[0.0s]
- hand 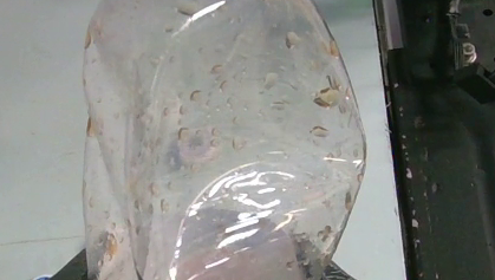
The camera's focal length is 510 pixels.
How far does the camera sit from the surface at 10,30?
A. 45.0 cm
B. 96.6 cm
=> A
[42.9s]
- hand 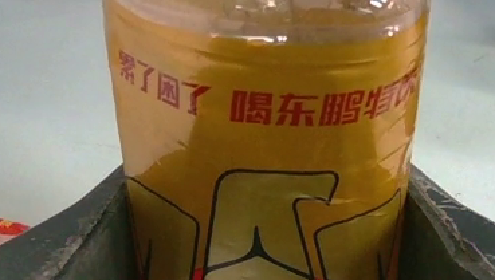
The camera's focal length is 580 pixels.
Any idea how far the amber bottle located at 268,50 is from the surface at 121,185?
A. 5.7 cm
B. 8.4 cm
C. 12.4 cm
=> A
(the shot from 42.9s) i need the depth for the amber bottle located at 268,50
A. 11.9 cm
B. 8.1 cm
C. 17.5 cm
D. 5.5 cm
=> B
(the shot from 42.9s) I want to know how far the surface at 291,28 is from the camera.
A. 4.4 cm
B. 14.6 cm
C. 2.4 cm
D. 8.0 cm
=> D
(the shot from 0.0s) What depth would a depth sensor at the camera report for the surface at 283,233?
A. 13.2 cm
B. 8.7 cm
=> B
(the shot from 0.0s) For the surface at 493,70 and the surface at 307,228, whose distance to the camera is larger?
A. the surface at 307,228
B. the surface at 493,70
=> B
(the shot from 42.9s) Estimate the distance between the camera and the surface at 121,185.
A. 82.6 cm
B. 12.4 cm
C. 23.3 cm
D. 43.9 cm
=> B
